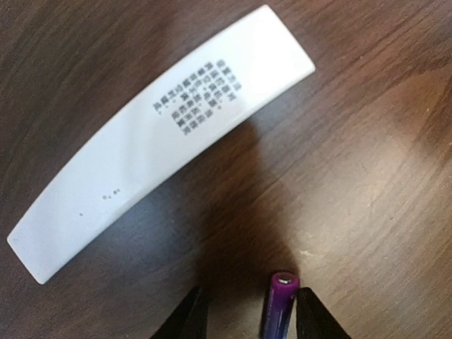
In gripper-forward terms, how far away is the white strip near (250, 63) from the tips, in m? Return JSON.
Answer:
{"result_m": 0.022}
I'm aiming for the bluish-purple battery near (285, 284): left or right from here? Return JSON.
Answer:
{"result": "right"}
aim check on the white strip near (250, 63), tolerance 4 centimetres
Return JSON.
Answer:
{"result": false}
